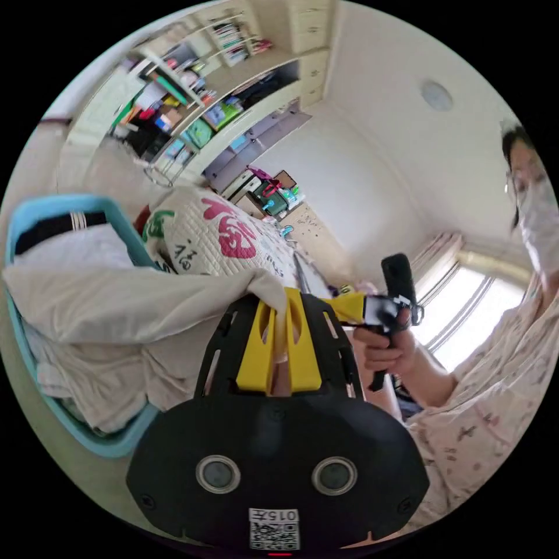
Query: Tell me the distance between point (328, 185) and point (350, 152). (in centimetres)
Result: 95.7 centimetres
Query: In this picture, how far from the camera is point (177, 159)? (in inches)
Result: 74.7 inches
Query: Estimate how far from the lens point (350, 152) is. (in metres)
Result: 2.572 metres
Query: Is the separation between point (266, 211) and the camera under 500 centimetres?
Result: yes
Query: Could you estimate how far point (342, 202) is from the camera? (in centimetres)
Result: 294.1 centimetres
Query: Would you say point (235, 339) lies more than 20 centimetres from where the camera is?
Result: no
